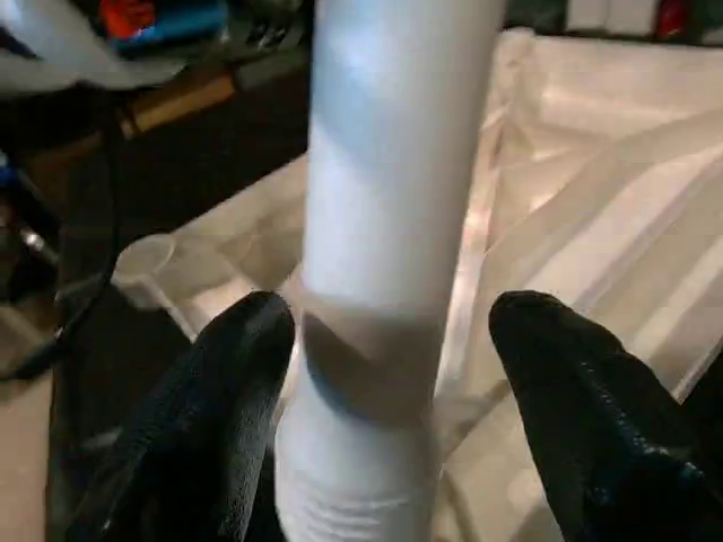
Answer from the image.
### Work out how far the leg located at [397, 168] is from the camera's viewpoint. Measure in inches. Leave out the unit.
3.4

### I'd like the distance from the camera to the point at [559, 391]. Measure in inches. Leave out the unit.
2.9

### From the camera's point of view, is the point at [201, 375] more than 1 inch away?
Yes

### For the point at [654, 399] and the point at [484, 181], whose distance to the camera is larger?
point at [484, 181]

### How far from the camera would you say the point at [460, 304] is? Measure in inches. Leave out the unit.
11.0

